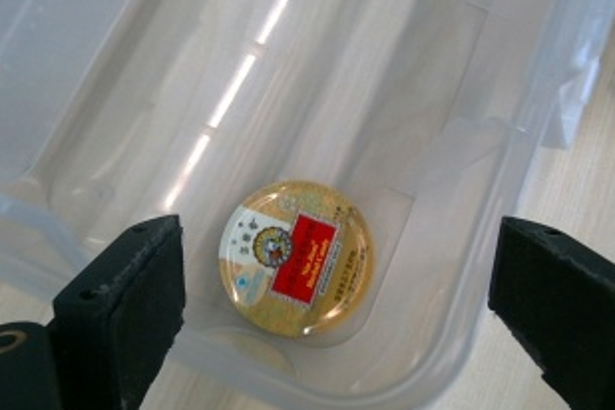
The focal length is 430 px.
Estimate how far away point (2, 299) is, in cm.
21.0
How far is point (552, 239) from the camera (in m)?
0.085
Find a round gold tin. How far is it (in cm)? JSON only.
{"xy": [297, 257], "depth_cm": 19.3}
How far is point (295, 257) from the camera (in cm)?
19.3
